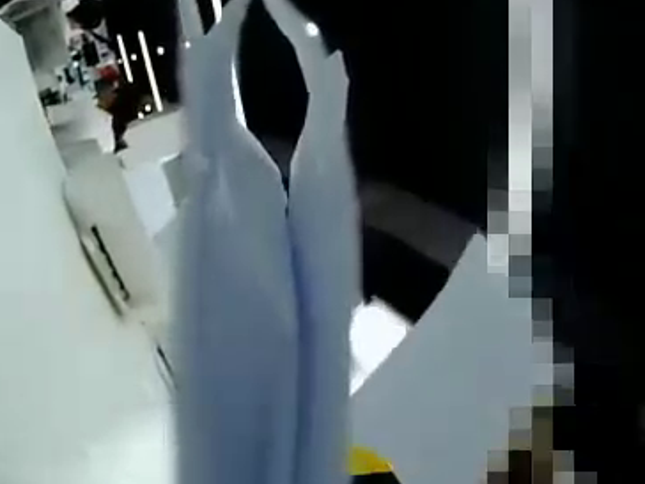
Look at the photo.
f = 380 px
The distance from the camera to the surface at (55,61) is 1.52 m.
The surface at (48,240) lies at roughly 0.39 m from the camera.
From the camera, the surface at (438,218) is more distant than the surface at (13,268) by 2.54 m.
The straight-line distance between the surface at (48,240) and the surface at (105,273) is 0.34 m.
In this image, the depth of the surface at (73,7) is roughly 1.51 m.
